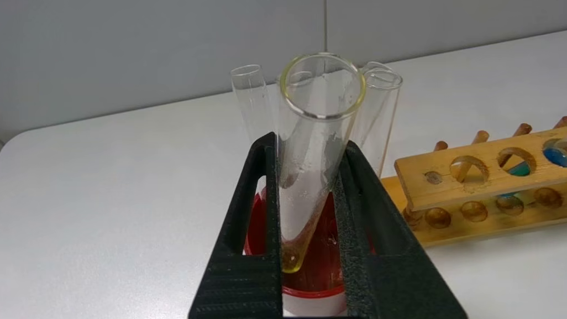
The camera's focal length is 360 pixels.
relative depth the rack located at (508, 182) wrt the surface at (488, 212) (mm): -66
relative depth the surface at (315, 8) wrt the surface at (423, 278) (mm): 268
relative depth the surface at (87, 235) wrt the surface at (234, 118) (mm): -62
